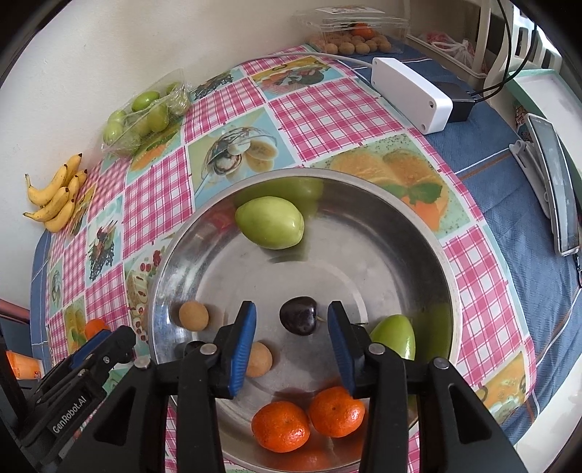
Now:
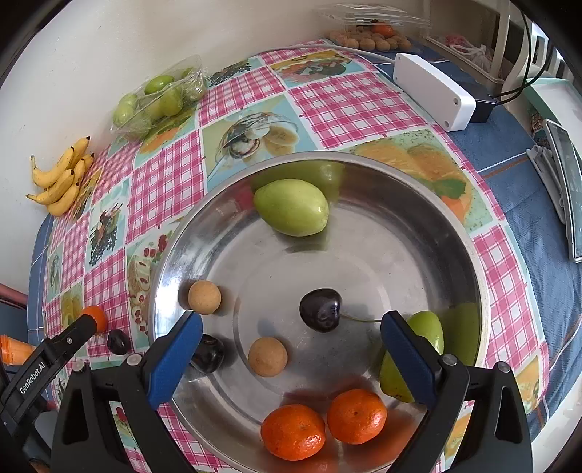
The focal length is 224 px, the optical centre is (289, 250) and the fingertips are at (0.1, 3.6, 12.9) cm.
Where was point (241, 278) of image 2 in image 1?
[229, 290]
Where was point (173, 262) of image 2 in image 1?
[166, 277]
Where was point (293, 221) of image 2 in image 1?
[270, 236]
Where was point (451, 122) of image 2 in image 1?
[428, 125]
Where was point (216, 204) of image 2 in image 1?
[202, 222]
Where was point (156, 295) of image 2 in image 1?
[153, 308]
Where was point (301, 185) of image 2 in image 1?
[276, 203]
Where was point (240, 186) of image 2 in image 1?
[224, 203]
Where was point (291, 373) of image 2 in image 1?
[277, 374]
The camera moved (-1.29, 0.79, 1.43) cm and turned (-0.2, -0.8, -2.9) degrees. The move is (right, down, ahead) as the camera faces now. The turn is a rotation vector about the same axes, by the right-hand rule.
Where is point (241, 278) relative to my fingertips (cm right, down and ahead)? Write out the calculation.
In image 1: (229, 290)
Lens distortion: too large to triangulate
Depth by eye ≈ 16.6 cm
Right of the camera ≈ -3.7 cm
Down from the camera ≈ 2.2 cm
From the fingertips = (right, down, depth) - fingertips = (-3.7, 2.2, 16.6) - (0.1, 3.6, 12.9) = (-3.8, -1.4, 3.7) cm
Between the fingers? no
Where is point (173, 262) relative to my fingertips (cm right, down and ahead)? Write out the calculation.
In image 1: (166, 277)
Lens distortion: too large to triangulate
Depth by eye ≈ 15.3 cm
Right of the camera ≈ -8.8 cm
Down from the camera ≈ 1.0 cm
From the fingertips = (right, down, depth) - fingertips = (-8.8, 1.0, 15.3) - (0.1, 3.6, 12.9) = (-8.9, -2.6, 2.4) cm
Between the fingers? no
